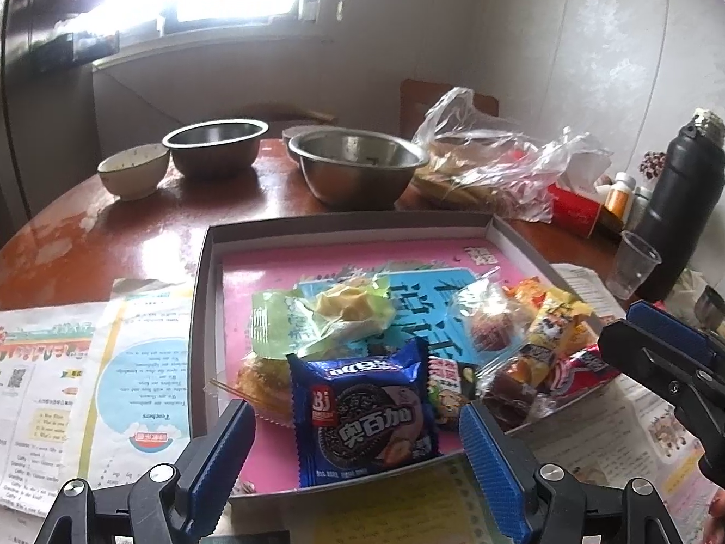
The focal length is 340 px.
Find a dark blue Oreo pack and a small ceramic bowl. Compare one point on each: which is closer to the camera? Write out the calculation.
Dark blue Oreo pack: at (362, 410), depth ~ 14.5 cm
Small ceramic bowl: at (133, 172), depth ~ 33.4 cm
Depths: 14.5 < 33.4
Answer: dark blue Oreo pack
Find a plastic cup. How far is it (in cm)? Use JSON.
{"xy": [638, 258], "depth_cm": 30.2}
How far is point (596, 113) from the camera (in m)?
0.675
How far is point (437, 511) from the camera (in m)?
0.157
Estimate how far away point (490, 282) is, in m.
0.223
